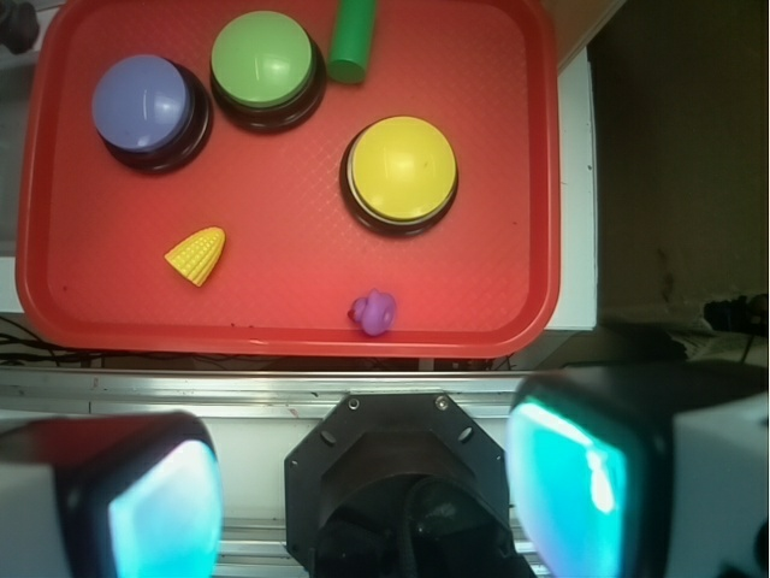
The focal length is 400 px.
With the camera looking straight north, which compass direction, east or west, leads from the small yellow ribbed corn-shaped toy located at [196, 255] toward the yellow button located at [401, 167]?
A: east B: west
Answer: A: east
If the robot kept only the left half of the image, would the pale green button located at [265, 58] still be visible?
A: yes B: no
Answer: A: yes
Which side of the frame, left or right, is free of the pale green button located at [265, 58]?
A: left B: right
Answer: B: right
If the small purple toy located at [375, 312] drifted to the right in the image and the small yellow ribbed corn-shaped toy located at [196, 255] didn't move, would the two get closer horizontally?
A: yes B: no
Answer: B: no
